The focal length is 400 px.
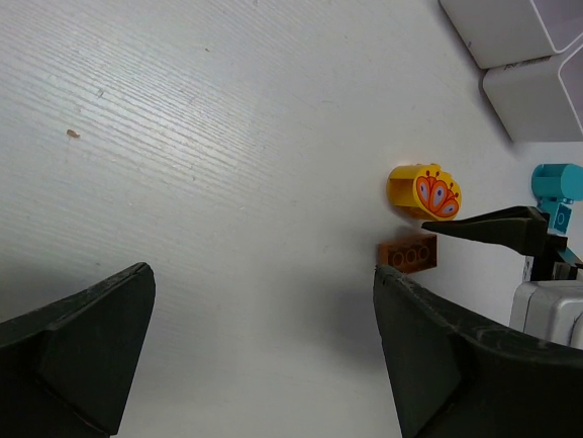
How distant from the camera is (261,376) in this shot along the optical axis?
0.307 meters

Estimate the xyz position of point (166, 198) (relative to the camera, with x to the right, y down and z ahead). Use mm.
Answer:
(-82, -13, 257)

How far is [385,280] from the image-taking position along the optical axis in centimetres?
13.3

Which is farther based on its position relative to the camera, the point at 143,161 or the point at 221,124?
the point at 221,124

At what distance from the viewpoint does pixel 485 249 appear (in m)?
0.433

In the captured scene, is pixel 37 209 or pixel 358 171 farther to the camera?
pixel 358 171

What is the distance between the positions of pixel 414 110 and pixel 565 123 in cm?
14.5

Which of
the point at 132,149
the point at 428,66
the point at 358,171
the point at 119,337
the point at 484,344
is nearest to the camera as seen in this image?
the point at 484,344

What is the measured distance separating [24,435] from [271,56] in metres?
0.267

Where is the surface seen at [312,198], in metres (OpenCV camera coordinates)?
(0.016, -0.016, 0.315)

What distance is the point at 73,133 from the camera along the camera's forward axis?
0.743ft

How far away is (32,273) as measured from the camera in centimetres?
22.3

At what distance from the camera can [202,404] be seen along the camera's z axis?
28.4 cm

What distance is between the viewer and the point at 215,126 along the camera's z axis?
27.0 cm

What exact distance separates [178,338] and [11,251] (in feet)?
0.381

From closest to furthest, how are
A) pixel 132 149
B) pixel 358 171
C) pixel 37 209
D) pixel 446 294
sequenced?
pixel 37 209 → pixel 132 149 → pixel 358 171 → pixel 446 294

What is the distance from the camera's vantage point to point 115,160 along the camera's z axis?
9.43 inches

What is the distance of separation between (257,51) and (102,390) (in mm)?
242

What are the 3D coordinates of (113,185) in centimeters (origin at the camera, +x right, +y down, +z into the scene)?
(-11.0, -2.1, 24.0)

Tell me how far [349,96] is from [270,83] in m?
0.071

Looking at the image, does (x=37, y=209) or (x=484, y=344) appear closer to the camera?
(x=484, y=344)

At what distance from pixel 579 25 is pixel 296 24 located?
0.243 m

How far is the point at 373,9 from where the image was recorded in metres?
0.327
